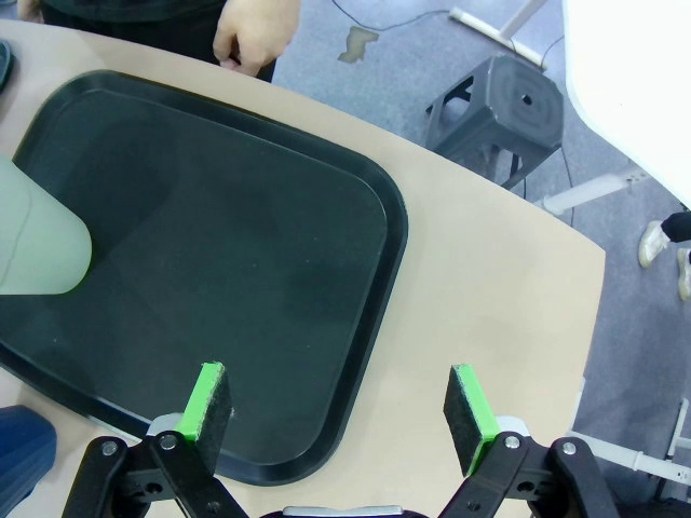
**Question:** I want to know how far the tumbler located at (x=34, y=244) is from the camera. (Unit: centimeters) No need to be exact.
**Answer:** That's 17cm.

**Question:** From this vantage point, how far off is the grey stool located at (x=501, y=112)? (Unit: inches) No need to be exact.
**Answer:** I'd estimate 35in.

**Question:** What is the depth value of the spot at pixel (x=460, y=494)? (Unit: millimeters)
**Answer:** Somewhere near 73mm.

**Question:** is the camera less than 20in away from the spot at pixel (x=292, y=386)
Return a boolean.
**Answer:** true

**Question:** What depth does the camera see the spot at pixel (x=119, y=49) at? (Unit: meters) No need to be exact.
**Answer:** That's 0.28m.

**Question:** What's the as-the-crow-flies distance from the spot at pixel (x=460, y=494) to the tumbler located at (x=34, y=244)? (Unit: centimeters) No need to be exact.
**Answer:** Just about 23cm.

